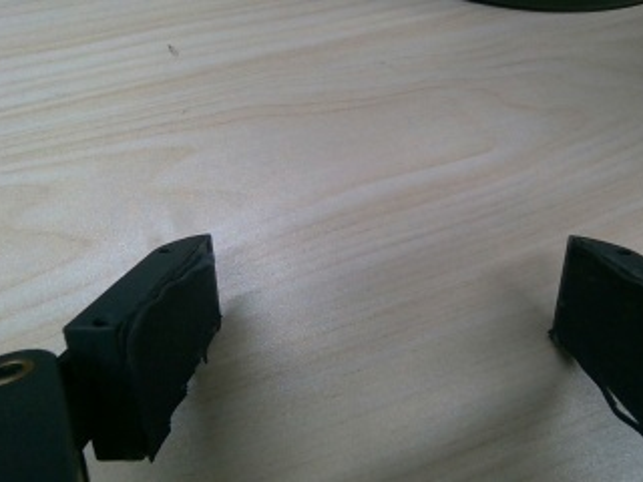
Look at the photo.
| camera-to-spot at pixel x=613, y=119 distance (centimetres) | 12.7 |
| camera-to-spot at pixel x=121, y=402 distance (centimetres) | 6.4 |
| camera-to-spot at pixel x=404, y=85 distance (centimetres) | 13.9 |
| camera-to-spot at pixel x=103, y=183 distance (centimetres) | 12.6 |
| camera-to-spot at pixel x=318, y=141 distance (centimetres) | 12.9 |
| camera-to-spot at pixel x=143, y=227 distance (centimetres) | 11.8 |
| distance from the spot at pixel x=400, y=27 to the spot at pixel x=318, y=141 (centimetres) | 6.0 |
